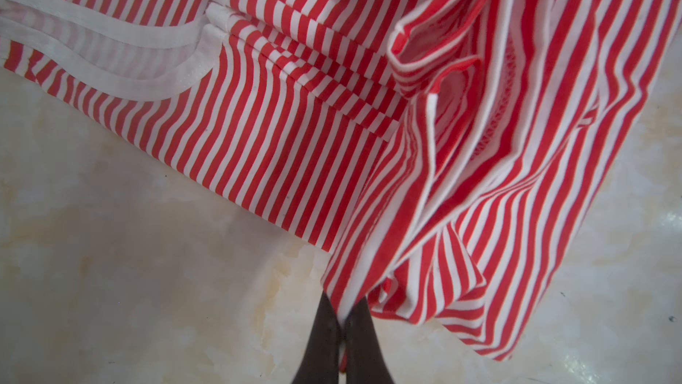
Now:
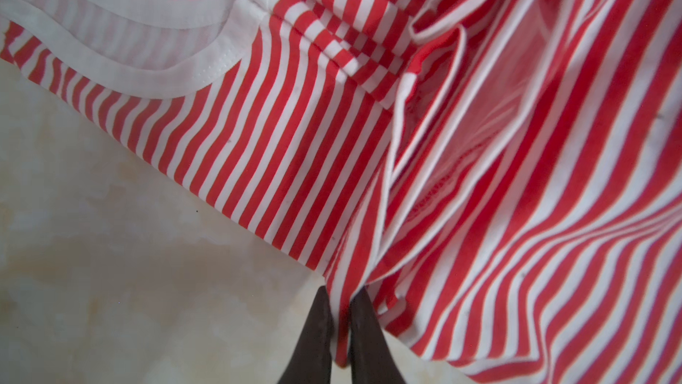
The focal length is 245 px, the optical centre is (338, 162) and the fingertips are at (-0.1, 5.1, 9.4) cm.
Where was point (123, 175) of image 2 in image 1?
[106, 152]
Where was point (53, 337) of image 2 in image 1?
[50, 292]
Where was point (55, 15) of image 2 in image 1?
[68, 42]
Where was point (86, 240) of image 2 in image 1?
[78, 208]
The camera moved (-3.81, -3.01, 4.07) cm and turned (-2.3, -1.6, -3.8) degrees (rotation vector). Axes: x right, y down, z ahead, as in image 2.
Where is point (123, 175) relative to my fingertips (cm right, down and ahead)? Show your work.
Match in image 1: (106, 152)
Lens distortion: small
With the camera's turn undone = (106, 152) rotated by (2.3, 1.6, 3.8) degrees = (119, 128)
Disparity in y = 128 - 175 = -47 px
Pixels from centre = 128 - 162 = -34 px
Depth = (focal length * move down - pixels from centre * move ahead) / disparity = (245 * (-3.01) - (-34) * 4.07) / (-47) = (-737.45 - (-138.38)) / (-47) = -599.07 / (-47) = 12.7 cm
Right of the camera = (x - centre x) * depth / focal length = (123 - 338) * 12.7 / 245 = -11.1 cm
Down from the camera = (y - centre y) * depth / focal length = (175 - 162) * 12.7 / 245 = 0.7 cm
From the fingertips = (right, down, depth) - fingertips = (-11.1, 0.7, 12.7) - (-0.1, 5.1, 9.4) = (-11.0, -4.4, 3.3) cm
If I closed now, would that point be between the fingertips? no
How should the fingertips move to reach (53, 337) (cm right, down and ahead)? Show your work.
Match in image 1: (50, 292)
Lens distortion: small
With the camera's turn undone = (50, 292) rotated by (2.3, 1.6, 3.8) degrees = (64, 258)
Disparity in y = 258 - 337 = -79 px
Pixels from centre = 258 - 162 = 96 px
Depth = (focal length * move down - pixels from centre * move ahead) / disparity = (245 * (-3.01) - 96 * 4.07) / (-79) = (-737.45 - 390.72) / (-79) = -1128.17 / (-79) = 14.3 cm
Right of the camera ~ -16.7 cm
Down from the camera ~ 9.5 cm
From the fingertips = (right, down, depth) - fingertips = (-16.7, 9.5, 14.3) - (-0.1, 5.1, 9.4) = (-16.6, 4.4, 4.9) cm
If I closed now, would that point be between the fingertips? no
